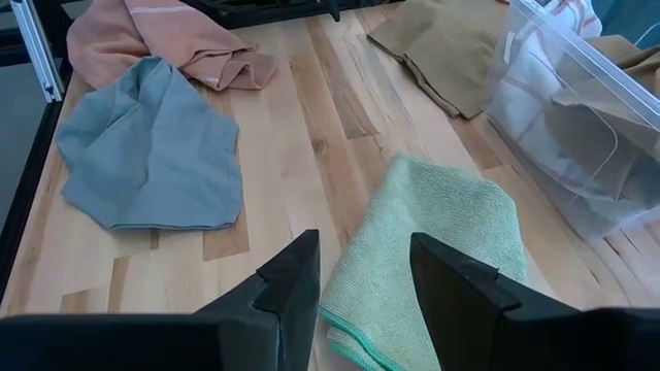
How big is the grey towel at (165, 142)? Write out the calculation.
Real span ≈ 20.5 cm
Opposite edges: (56, 142), (235, 142)
Span in pixels = 235 - 56 = 179 px
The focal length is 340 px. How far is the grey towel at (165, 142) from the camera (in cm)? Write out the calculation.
Distance from the camera = focal length * real span / span in pixels = 340 * 20.5 / 179 = 38.9 cm
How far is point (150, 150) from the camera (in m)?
0.347
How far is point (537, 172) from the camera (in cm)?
36.9
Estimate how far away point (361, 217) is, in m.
0.349
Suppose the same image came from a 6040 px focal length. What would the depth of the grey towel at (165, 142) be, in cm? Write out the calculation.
Distance from the camera = focal length * real span / span in pixels = 6040 * 20.5 / 179 = 691.7 cm
